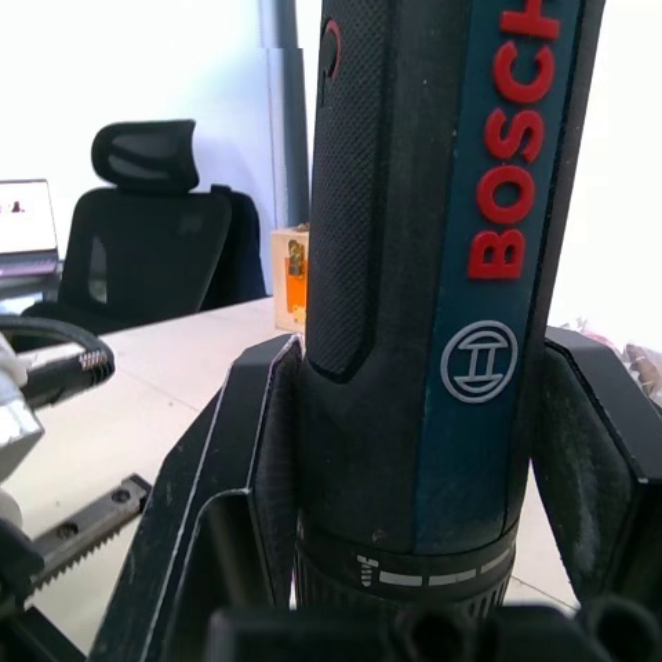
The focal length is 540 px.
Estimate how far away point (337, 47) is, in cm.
6.4
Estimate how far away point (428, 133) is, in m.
0.061
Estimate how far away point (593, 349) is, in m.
0.076
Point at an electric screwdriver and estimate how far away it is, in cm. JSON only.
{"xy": [451, 99], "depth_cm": 5.9}
